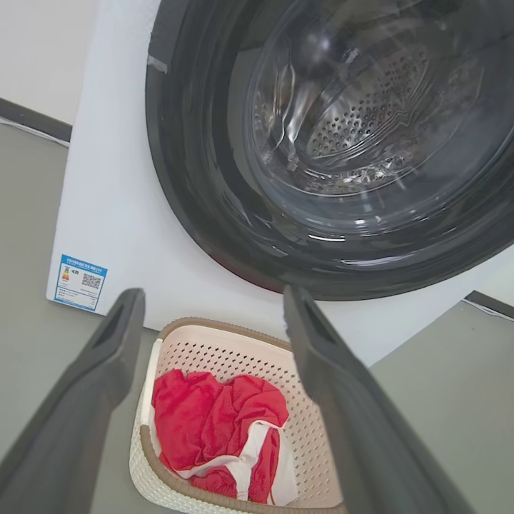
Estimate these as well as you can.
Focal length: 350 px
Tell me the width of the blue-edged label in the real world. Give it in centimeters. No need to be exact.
~7 cm.
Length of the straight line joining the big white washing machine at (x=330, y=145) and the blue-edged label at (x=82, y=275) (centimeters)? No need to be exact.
~41 cm.
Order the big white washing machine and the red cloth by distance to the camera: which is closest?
The big white washing machine.
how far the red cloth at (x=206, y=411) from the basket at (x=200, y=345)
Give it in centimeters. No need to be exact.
~10 cm.
